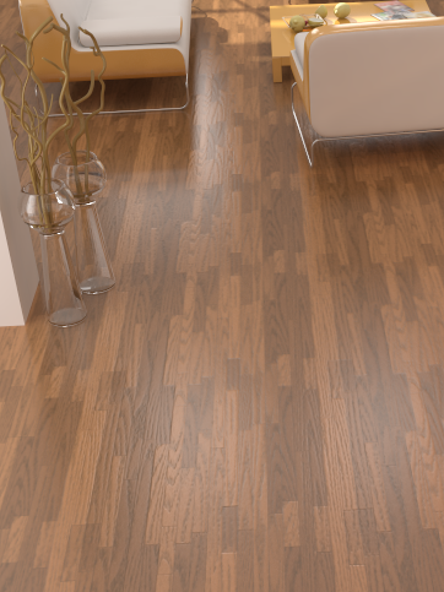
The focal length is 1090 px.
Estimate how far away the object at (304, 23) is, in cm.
654.0
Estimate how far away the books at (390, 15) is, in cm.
671.7
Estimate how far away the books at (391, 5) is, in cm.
685.6
